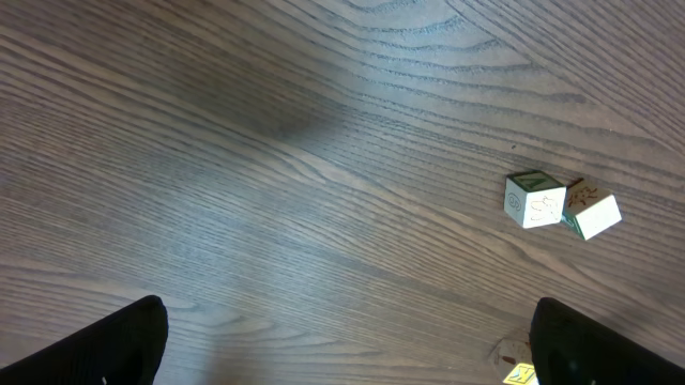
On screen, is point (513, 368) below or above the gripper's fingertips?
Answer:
below
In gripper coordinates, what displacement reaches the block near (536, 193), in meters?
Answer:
0.137 m right / 0.035 m down / 0.150 m forward
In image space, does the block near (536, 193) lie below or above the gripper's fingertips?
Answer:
above
